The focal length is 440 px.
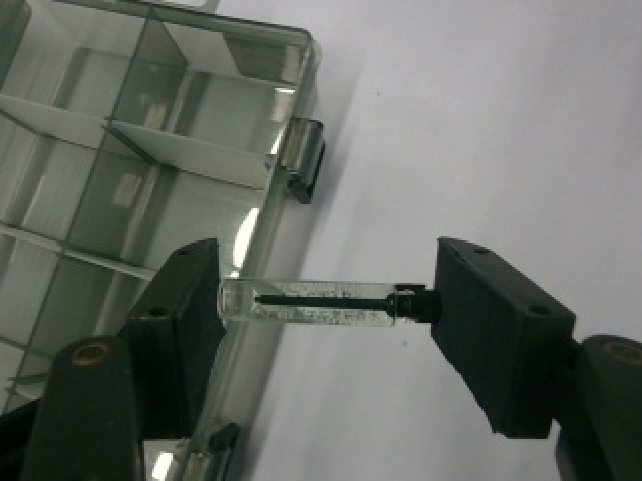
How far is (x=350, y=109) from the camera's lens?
18.7 centimetres

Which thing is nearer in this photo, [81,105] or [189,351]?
[189,351]

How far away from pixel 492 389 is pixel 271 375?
0.114m

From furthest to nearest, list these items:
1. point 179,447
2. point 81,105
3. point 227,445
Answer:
point 81,105 > point 227,445 > point 179,447

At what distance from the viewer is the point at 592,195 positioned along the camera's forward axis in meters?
0.174

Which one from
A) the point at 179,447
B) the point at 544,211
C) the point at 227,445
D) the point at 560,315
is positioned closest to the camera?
the point at 560,315

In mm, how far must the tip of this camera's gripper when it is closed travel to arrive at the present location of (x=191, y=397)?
54

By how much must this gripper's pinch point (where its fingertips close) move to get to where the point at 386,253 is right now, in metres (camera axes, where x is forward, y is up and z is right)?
(0.062, 0.002, 0.023)

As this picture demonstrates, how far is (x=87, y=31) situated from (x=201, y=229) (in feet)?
0.336

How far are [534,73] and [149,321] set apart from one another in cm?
18.3

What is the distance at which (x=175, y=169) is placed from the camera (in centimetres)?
18.8

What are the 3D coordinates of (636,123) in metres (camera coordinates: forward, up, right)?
(0.177, 0.046, 0.123)

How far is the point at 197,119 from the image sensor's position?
19.0 cm

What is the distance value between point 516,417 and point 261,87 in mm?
165

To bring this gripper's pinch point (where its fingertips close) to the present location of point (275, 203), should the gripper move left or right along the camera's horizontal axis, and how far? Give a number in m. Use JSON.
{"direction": "left", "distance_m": 0.018}

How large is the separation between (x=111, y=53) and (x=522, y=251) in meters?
0.200

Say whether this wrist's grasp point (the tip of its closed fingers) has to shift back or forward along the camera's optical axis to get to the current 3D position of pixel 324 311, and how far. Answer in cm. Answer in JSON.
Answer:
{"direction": "back", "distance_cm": 2.4}

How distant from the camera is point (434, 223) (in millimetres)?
176

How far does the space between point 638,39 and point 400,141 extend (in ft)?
0.338

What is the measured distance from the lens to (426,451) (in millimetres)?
163

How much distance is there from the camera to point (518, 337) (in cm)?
6.5

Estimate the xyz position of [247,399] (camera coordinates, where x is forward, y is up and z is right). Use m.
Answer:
(0.170, -0.063, -0.029)

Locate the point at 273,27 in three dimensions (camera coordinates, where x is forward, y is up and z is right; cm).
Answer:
(15.3, 7.5, -1.7)

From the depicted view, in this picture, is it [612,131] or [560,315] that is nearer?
[560,315]

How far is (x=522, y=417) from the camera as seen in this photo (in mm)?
67

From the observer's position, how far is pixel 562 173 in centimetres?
17.6

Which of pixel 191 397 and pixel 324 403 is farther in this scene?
pixel 324 403
